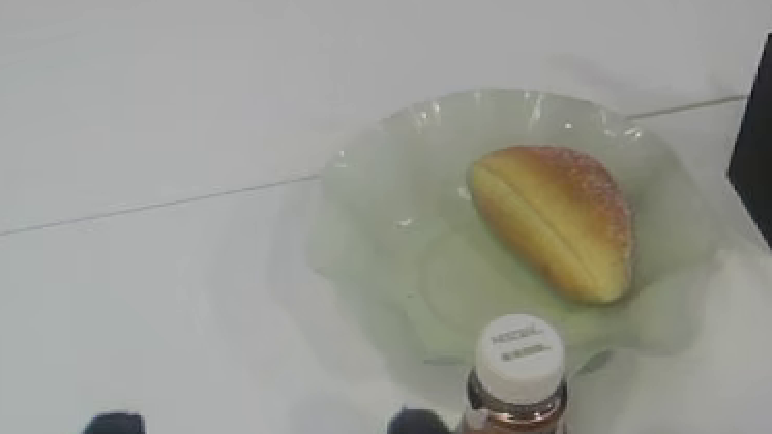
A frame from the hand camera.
Suppose the image is mirrored across its horizontal midline. Is the bread near (553, 203) then left or right of centre? right
To drag the bread near (553, 203) away from the centre of the photo, which way should it be pulled, left or right? right
